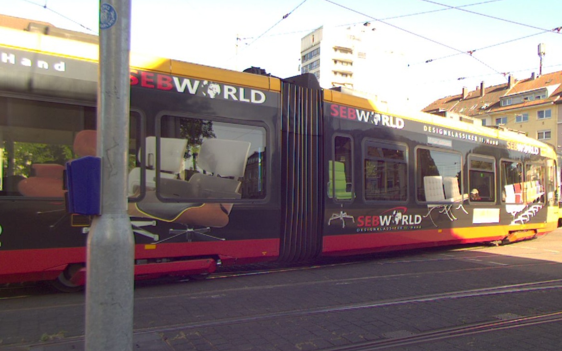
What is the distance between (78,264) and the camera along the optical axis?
6481 millimetres

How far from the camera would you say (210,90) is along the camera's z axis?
7.53m

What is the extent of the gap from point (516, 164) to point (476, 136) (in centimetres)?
286

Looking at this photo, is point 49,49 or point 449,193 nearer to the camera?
point 49,49

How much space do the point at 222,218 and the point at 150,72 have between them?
2301 mm

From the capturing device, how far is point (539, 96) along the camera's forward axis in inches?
2479

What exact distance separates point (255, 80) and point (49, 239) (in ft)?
12.5

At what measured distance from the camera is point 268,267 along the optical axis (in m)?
8.83

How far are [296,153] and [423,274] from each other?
2994mm

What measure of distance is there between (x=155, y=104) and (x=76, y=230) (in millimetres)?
1997

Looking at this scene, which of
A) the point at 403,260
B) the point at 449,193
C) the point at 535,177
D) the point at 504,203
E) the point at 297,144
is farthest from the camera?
the point at 535,177

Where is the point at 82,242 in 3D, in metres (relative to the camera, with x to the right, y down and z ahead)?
(-2.59, 0.85, 6.50)

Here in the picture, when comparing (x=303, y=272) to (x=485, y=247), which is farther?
(x=485, y=247)

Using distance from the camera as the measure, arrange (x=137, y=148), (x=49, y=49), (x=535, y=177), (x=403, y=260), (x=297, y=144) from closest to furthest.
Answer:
(x=49, y=49) → (x=137, y=148) → (x=297, y=144) → (x=403, y=260) → (x=535, y=177)

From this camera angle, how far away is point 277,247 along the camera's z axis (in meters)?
8.08

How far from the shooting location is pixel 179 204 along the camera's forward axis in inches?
282

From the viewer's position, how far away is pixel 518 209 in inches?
552

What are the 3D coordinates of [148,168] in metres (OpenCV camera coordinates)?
(-1.86, -0.09, 6.91)

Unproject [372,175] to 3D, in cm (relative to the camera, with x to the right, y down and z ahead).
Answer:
(187, 1, 962)

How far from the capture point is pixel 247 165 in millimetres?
7806

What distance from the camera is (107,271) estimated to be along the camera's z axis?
6.59 m

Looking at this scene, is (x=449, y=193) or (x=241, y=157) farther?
(x=449, y=193)

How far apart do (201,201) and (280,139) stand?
174 cm
